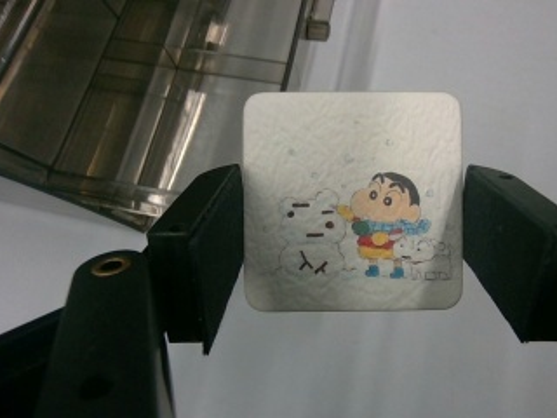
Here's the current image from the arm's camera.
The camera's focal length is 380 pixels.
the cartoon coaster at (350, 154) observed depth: 0.095 m
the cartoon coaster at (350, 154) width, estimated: 0.054 m
